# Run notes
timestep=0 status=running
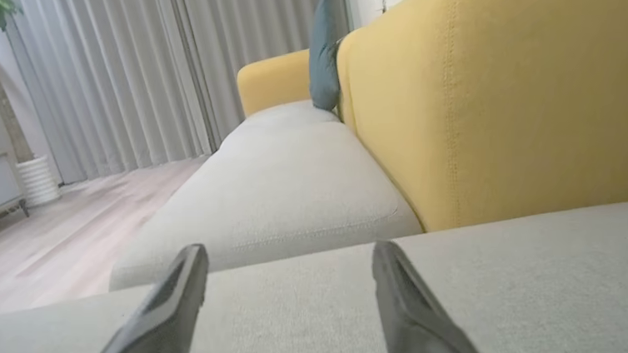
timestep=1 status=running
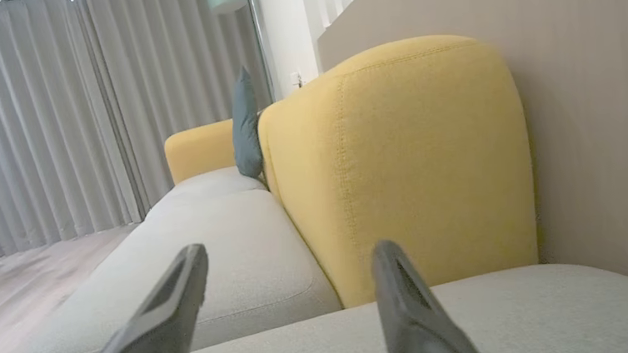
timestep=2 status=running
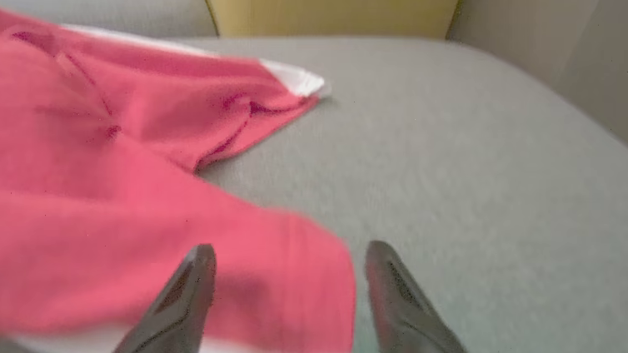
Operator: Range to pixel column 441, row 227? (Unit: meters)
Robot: 0.22
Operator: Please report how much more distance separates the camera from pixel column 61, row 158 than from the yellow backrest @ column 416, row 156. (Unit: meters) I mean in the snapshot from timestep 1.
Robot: 2.90
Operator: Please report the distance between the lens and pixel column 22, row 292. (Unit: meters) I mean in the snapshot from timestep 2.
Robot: 0.13
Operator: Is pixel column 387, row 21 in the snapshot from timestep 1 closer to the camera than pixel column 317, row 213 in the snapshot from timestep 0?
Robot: No
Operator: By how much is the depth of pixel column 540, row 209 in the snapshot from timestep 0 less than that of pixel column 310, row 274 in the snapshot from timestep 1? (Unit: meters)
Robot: 0.12
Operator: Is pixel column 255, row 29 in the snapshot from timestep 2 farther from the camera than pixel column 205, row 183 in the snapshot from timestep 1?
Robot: No
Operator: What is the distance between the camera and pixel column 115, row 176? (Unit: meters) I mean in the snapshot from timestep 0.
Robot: 3.71
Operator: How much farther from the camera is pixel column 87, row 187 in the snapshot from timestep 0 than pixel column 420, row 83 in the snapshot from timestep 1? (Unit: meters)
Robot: 2.89
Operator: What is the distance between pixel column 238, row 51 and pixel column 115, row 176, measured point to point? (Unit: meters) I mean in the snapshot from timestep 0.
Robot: 1.59
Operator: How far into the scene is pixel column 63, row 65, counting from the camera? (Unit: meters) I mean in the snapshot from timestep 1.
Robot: 3.44
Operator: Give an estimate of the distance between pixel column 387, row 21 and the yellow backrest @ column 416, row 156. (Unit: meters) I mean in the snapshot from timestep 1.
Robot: 0.63
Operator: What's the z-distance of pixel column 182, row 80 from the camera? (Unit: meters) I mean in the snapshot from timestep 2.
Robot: 0.24
